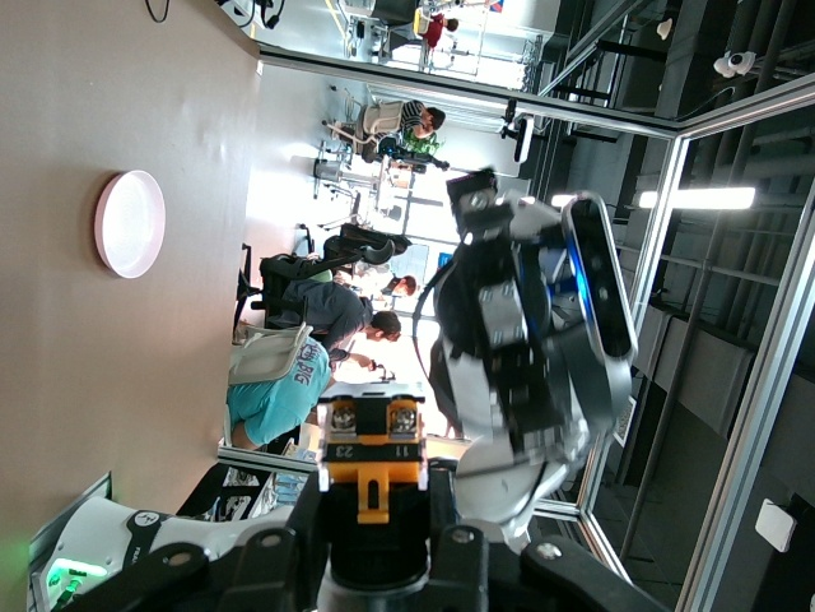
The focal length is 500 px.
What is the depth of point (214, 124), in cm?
115.1
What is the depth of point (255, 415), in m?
2.018
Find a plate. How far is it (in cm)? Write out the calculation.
Location: (131, 203)
Endpoints: (129, 171), (129, 277)
Span in the image = 277 - 171 = 106 px
True span ~ 18.5 cm
Distance = focal length * true span / span in the image = 500 * 18.5 / 106 = 87.3 cm
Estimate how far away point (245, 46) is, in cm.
125.3
